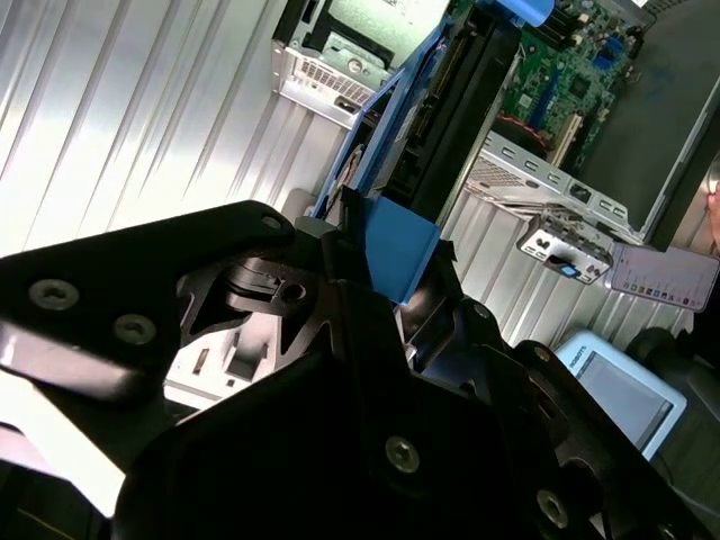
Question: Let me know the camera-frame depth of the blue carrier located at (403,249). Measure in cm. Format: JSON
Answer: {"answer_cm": 12.9}

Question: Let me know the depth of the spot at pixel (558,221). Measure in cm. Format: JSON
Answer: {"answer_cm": 41.1}

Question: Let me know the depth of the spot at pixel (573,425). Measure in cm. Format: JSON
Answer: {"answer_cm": 10.2}

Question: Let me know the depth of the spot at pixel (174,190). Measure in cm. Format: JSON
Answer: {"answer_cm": 45.7}

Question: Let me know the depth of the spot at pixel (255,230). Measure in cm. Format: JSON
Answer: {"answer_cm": 10.3}

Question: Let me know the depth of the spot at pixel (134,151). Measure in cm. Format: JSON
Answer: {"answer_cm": 44.3}

